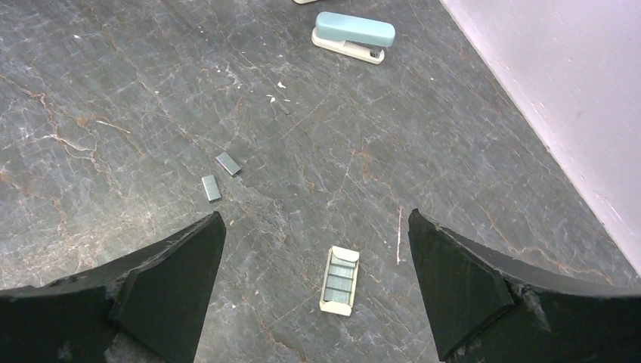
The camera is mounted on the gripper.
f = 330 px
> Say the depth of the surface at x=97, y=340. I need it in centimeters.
6.4 centimeters
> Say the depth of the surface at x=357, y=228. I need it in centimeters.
36.6 centimeters
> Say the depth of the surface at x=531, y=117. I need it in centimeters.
51.9 centimeters
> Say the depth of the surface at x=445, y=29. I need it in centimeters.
53.8 centimeters
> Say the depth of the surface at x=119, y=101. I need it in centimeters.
34.2 centimeters
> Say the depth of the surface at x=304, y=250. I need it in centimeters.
34.1 centimeters
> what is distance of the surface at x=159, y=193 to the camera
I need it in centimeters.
32.1 centimeters
